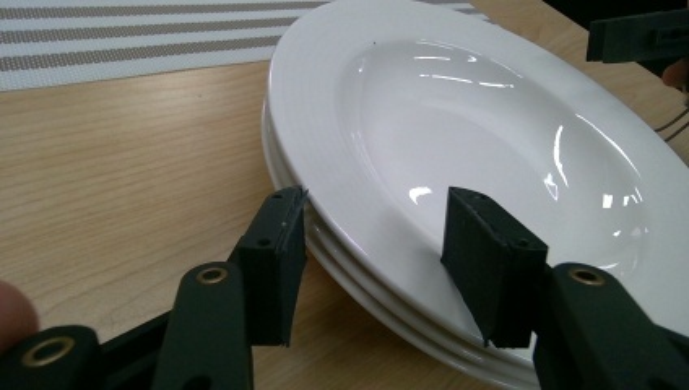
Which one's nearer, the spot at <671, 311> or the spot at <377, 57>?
spot at <671, 311>
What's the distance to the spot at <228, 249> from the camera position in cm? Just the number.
14.3
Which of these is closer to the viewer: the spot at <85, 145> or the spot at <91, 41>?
spot at <85, 145>
